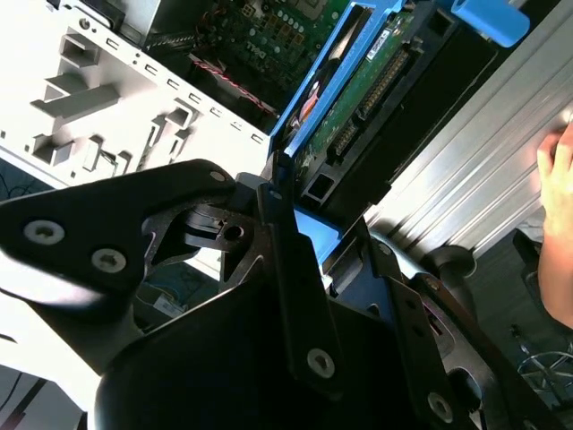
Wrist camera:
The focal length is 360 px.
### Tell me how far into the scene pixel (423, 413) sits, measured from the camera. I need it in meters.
Depth: 0.069 m.

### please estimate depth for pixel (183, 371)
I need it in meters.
About 0.060 m.

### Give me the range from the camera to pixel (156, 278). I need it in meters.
Close to 1.773 m.

